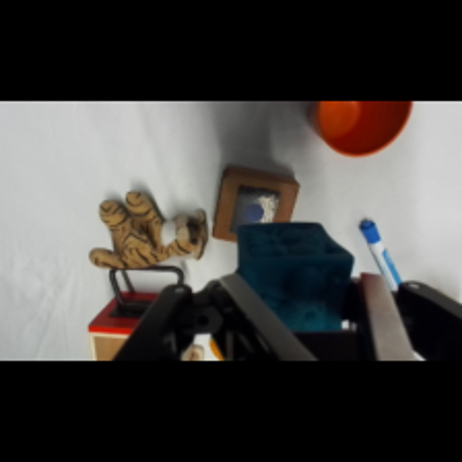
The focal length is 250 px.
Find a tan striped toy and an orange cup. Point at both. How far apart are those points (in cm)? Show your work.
Tan striped toy: at (190, 234), depth ≈ 29.9 cm
Orange cup: at (351, 128), depth ≈ 28.1 cm
Offset in the image plane ≈ 21.9 cm
Depth offset = 29.9 - 28.1 = 1.8 cm
Straight-line distance = sqrt(offset in the image plane^2 + depth offset^2) = sqrt(21.9^2 + 1.8^2) = 22.0 cm
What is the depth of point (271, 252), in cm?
12.3
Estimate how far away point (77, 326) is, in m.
0.425
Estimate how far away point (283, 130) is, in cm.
29.6
